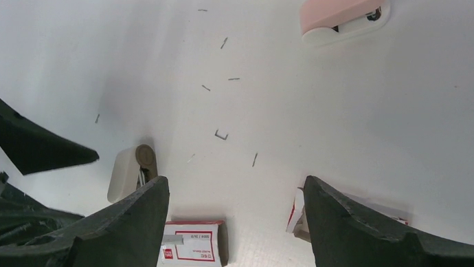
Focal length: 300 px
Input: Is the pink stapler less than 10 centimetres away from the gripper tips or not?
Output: No
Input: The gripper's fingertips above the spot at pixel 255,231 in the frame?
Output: Yes
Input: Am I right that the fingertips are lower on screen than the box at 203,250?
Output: No
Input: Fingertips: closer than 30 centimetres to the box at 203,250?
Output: Yes
